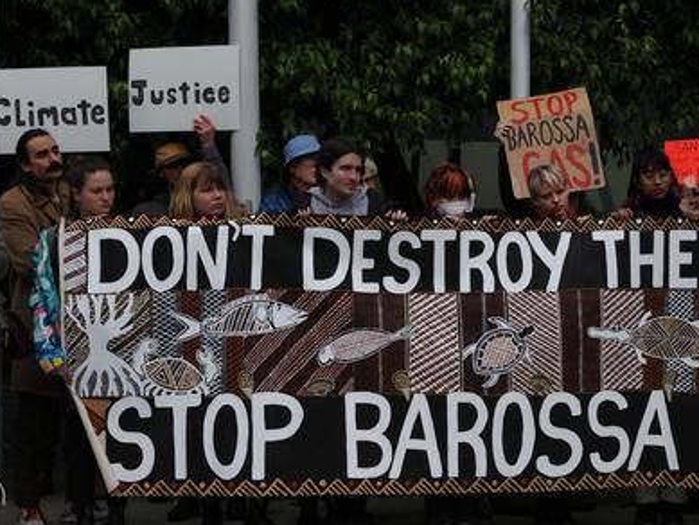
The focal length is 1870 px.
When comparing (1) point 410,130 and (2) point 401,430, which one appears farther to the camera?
(1) point 410,130

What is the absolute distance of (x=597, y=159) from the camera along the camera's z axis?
33.5ft

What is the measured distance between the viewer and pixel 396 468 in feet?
29.4

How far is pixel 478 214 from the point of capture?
9.77 metres

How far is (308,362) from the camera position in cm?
896

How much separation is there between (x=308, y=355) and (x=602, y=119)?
3.95m

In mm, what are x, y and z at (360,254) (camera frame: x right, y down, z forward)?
(52, -39, 9000)

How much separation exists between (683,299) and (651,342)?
263 millimetres

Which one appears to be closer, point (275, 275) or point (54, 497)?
point (275, 275)

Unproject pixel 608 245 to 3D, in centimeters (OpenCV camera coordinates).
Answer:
(126, -8, 911)

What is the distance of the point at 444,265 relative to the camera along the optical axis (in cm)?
905

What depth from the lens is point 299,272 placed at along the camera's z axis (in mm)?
8970

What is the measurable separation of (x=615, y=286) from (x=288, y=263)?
1.60 meters

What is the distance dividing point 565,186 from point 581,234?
1.45ft

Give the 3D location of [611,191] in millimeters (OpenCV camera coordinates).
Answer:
(1808, -489, 12878)

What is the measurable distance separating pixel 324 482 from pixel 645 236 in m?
1.97

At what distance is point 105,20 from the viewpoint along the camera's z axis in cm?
1213

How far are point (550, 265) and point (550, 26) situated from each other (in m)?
3.20

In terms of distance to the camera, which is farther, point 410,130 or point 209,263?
point 410,130

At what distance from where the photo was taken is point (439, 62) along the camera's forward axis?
1195 cm

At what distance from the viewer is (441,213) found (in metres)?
9.27
